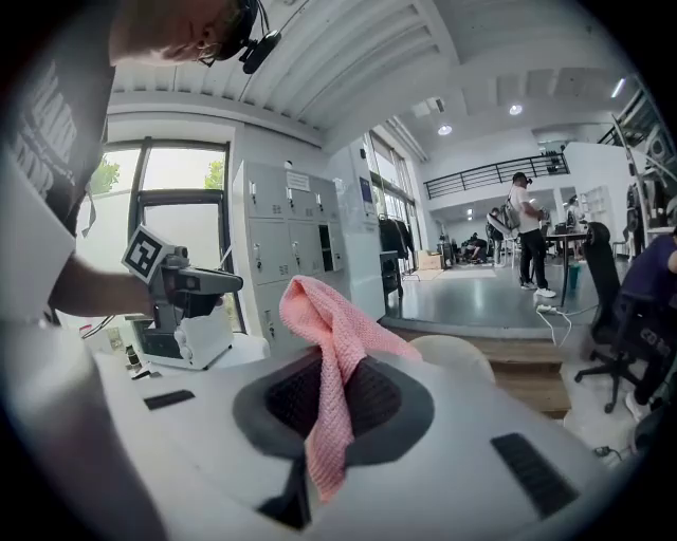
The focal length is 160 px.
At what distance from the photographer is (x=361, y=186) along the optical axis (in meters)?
2.567

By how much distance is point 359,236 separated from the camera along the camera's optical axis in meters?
1.633

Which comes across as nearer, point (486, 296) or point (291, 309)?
point (291, 309)

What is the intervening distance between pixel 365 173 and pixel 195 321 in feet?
10.410

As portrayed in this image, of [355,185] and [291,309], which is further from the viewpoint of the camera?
[355,185]

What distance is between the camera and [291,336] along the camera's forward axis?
1083mm

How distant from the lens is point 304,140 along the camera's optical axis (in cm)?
172.3

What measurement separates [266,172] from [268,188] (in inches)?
5.18

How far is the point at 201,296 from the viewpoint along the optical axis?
0.212 metres

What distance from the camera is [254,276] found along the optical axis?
0.941 metres

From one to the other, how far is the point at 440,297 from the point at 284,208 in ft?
7.663

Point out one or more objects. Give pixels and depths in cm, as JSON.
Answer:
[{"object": "cloth", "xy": [330, 359], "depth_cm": 9.0}]

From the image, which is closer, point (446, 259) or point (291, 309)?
point (291, 309)

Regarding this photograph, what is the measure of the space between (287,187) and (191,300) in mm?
1158

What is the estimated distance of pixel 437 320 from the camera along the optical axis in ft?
4.720

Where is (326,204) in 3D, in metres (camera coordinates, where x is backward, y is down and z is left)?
(-1.402, -0.586, 0.112)

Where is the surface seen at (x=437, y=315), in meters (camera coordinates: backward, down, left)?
(-1.553, 0.525, -1.090)

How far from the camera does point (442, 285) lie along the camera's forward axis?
2679 mm
